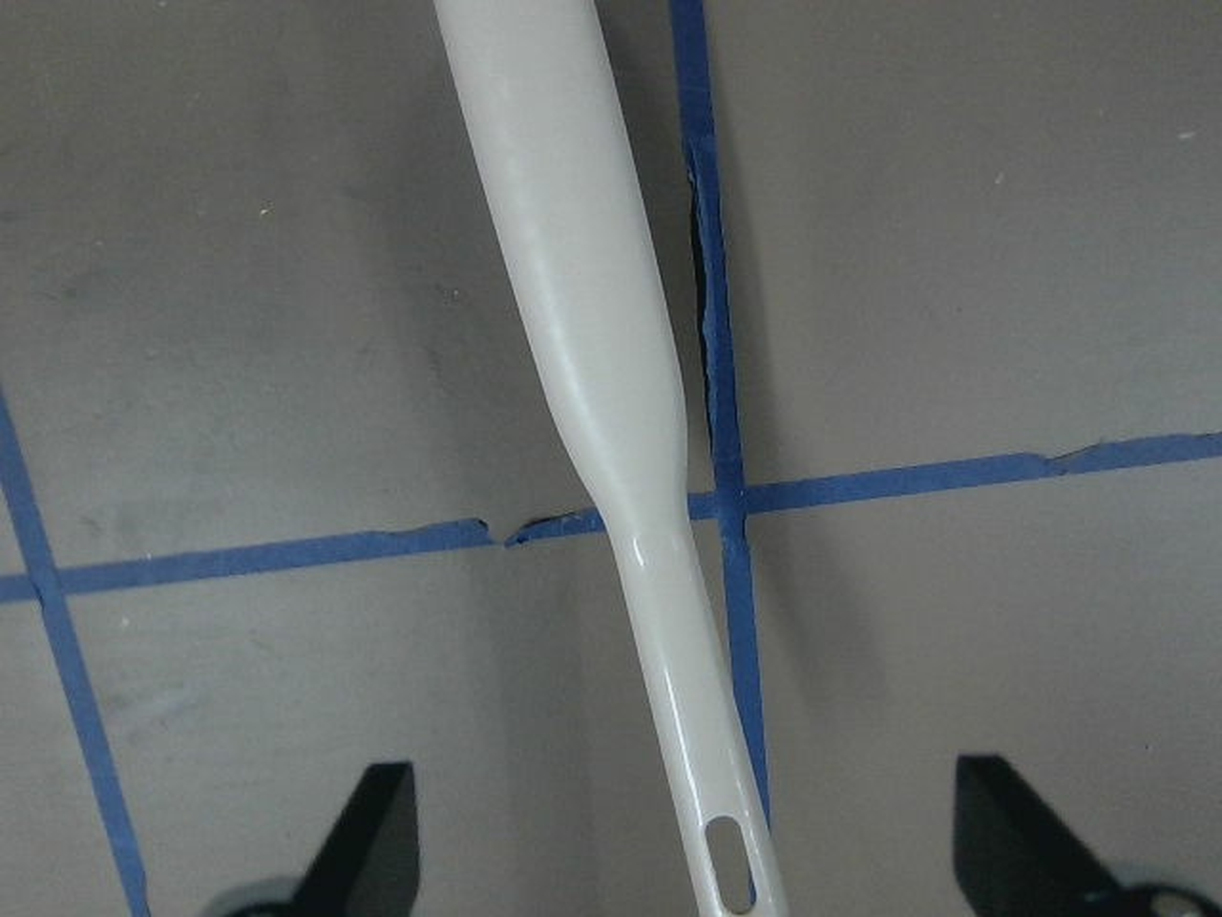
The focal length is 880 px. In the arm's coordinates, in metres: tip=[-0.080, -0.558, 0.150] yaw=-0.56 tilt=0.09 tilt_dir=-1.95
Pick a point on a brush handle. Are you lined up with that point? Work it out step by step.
Brush handle: at (527, 58)
Going straight down, the gripper lands at: (654, 611)
Gap right in the image ≈ -0.029 m
Gap up in the image ≈ 0.145 m
Image right, in the arm's axes = (cos(yaw), sin(yaw)) = (cos(-0.56), sin(-0.56)) = (0.847, -0.531)
Image up, in the arm's axes = (-sin(yaw), cos(yaw)) = (0.531, 0.847)
Move = gap right * image right + gap up * image up = -0.029 * (0.847, -0.531) + 0.145 * (0.531, 0.847) = (0.052, 0.138) m
New position = tip + move = (-0.080, -0.558) + (0.052, 0.138) = (-0.028, -0.420) m
Length of the move = sqrt(0.052^2 + 0.138^2) = 0.147 m
Lined up (within 0.02 m)? 0.147 >= 0.02, so no
